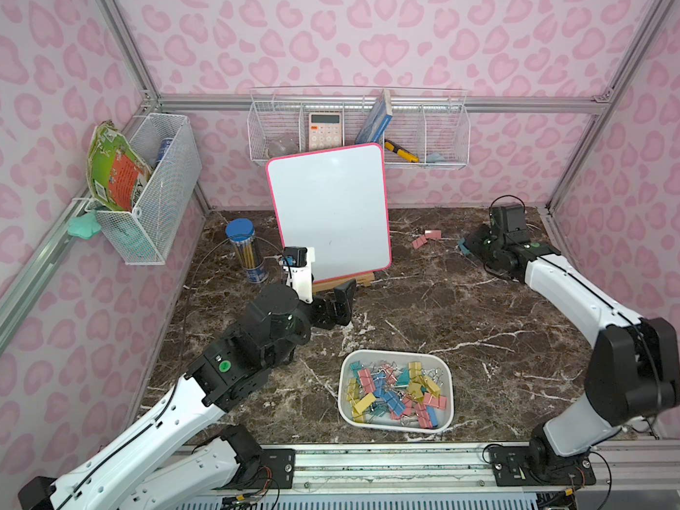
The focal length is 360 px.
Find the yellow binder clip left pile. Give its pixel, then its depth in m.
(359, 402), 0.777 m
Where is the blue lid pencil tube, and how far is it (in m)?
(240, 232), 0.906 m
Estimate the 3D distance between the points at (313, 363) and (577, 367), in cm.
64.2
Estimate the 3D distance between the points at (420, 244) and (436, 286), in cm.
15.0
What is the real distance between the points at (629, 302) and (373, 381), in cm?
69.4
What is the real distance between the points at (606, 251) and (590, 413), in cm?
64.2
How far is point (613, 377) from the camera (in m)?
0.453
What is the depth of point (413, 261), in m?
1.092
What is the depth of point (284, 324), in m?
0.489
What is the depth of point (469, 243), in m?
0.822
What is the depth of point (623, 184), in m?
0.962
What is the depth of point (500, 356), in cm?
90.4
